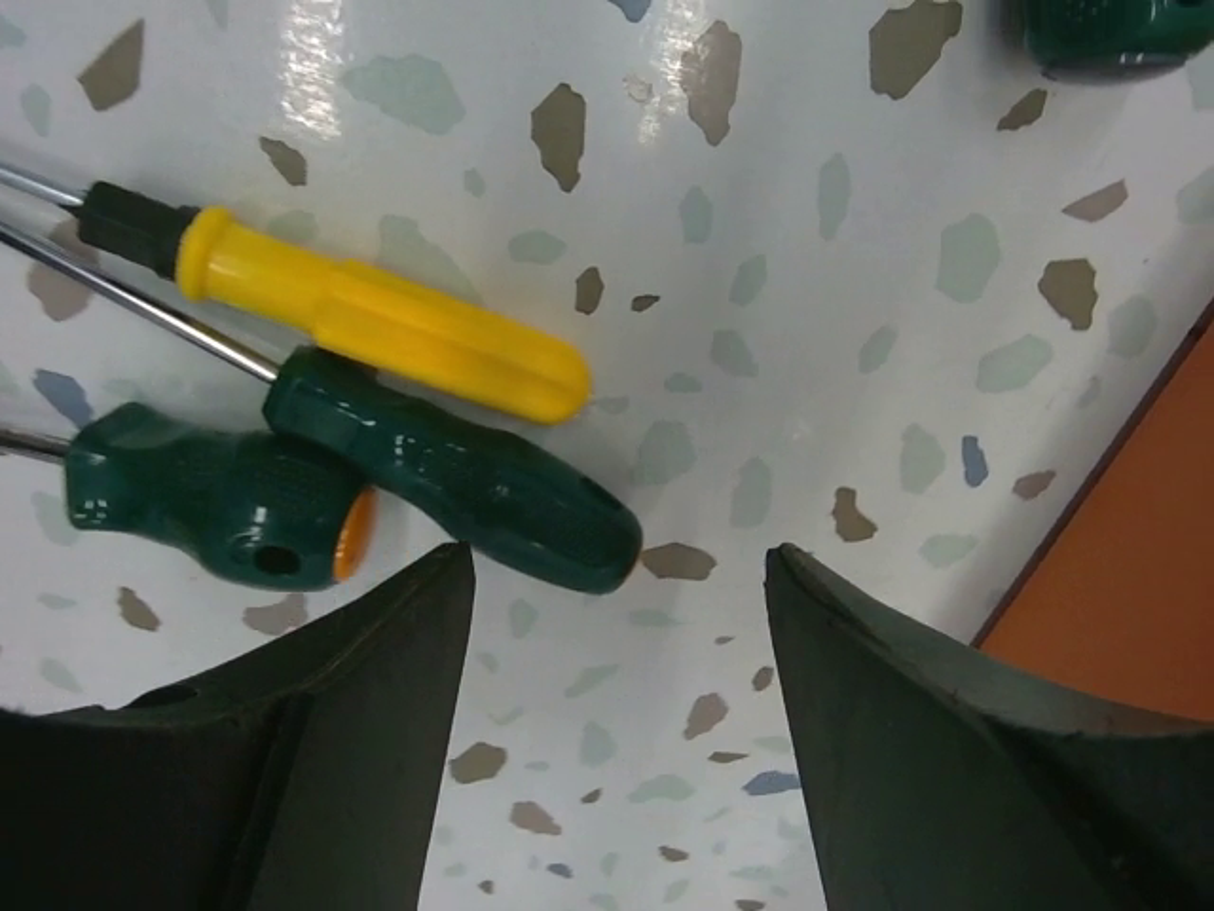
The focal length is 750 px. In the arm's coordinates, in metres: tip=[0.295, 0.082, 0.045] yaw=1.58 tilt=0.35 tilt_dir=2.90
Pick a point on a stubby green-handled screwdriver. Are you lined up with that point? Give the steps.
Stubby green-handled screwdriver: at (275, 513)
Going straight down, the gripper lands at: (607, 500)
Error right in the picture ≈ -0.068 m
Error up in the picture ≈ 0.007 m
Picture right, in the arm's axes = (cos(yaw), sin(yaw)) = (cos(1.58), sin(1.58)) = (-0.009, 1.000)
Picture up, in the arm's axes = (-sin(yaw), cos(yaw)) = (-1.000, -0.009)
Move = error right * picture right + error up * picture up = -0.068 * (-0.009, 1.000) + 0.007 * (-1.000, -0.009) = (-0.006, -0.068) m
New position = tip + move = (0.295, 0.082) + (-0.006, -0.068) = (0.289, 0.014) m
Length of the move = sqrt((-0.006)^2 + (-0.068)^2) = 0.068 m
Lined up (within 0.02 m)? 0.068 >= 0.02, so no
